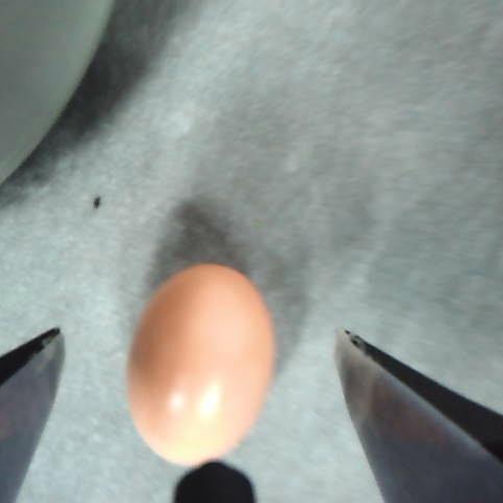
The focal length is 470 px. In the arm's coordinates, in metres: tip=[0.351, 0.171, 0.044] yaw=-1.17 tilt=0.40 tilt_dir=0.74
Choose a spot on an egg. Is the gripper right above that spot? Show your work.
Egg: pixel (200, 362)
Where the gripper would land: (208, 341)
Offset right in the picture ≈ -0.002 m
Offset up in the picture ≈ -0.004 m
Picture right, in the arm's axes = (cos(yaw), sin(yaw)) = (cos(-1.17), sin(-1.17)) = (0.390, -0.921)
Picture up, in the arm's axes = (-sin(yaw), cos(yaw)) = (0.921, 0.390)
Move = offset right × picture right + offset up × picture up = -0.002 × (0.390, -0.921) + (-0.004) × (0.921, 0.390) = (-0.004, 0.000) m
Goal = tip + move = (0.351, 0.171) + (-0.004, 0.000) = (0.347, 0.171) m
Length of the move = √((-0.004)² + 0.000²) = 0.004 m
Lined up (within 0.02 m)? 0.004 < 0.02, so yes
